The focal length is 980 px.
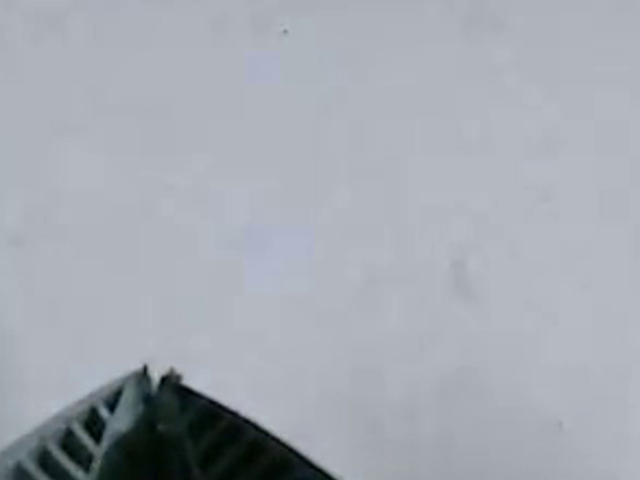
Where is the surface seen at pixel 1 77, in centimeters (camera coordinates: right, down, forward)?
(-6.6, -3.4, 20.0)

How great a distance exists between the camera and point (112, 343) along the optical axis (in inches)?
6.94

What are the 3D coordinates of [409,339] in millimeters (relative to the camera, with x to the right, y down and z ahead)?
(17, 19, 190)

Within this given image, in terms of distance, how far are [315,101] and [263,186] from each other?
26mm

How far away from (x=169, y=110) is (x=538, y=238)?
0.081m

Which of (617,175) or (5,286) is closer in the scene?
(5,286)

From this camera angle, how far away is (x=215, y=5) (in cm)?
22.2

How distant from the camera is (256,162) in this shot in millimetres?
203

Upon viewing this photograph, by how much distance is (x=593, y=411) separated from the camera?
0.191 m

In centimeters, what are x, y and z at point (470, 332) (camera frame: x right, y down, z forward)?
(2.9, 1.8, 19.4)

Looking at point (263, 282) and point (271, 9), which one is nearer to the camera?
point (263, 282)

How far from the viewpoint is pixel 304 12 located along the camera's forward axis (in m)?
0.227

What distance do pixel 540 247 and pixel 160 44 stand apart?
9.1cm

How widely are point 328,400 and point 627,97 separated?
106mm

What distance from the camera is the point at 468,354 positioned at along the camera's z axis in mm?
192

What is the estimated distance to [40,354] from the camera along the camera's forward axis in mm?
172

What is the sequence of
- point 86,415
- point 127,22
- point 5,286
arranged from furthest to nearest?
point 127,22 > point 5,286 > point 86,415

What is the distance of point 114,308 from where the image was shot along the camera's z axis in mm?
180

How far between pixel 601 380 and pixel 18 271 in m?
0.112

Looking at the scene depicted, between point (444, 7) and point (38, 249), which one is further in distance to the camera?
point (444, 7)

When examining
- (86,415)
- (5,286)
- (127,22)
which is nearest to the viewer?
(86,415)

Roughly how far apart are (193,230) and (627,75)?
0.365 ft

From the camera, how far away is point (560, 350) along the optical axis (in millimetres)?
196
